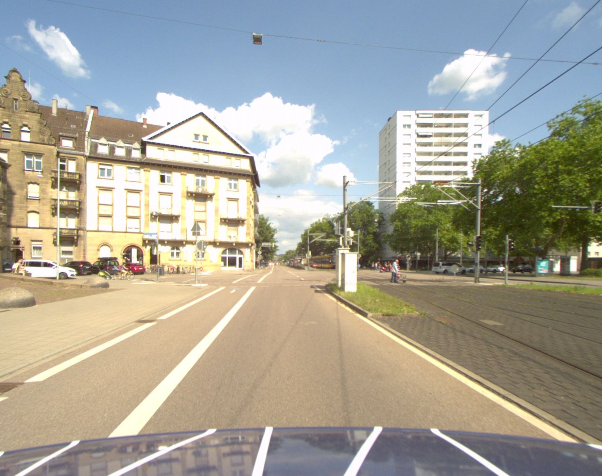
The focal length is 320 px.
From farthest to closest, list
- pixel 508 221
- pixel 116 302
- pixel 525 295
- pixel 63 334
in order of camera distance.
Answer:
pixel 508 221
pixel 525 295
pixel 116 302
pixel 63 334

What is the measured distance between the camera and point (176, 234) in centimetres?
4572

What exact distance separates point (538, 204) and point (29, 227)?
59.3 meters

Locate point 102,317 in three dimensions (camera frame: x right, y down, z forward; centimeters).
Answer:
(-633, 250, 948)

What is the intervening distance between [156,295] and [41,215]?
34064mm

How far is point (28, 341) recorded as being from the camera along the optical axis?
6403mm

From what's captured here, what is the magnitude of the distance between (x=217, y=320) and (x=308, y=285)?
12610 millimetres

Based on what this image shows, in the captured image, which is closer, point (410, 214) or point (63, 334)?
point (63, 334)

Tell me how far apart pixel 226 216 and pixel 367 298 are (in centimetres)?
3948

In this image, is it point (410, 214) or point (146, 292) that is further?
point (410, 214)

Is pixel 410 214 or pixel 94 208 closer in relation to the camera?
pixel 94 208

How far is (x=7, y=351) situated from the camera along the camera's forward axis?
5.60 m

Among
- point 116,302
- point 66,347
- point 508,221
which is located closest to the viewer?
point 66,347

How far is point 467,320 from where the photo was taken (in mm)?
9071

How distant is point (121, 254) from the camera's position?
138ft

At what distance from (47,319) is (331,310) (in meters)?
8.87

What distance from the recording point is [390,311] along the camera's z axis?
9816 millimetres

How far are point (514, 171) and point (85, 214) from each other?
2142 inches

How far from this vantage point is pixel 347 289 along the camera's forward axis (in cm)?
1451

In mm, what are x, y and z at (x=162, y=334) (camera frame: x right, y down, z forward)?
(-3493, 2392, 7561)

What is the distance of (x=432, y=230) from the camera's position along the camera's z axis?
7645cm

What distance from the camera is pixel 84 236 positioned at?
131 feet

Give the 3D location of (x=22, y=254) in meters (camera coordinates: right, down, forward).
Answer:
(-36.55, 2.08, 38.63)
